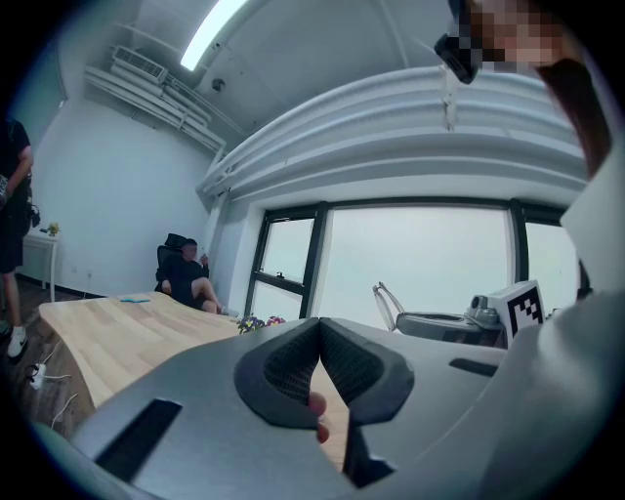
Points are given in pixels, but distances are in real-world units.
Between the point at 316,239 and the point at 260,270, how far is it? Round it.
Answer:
36 in.
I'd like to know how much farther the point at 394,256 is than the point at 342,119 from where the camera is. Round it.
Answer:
15 in.
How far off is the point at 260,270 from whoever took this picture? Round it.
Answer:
73 in.
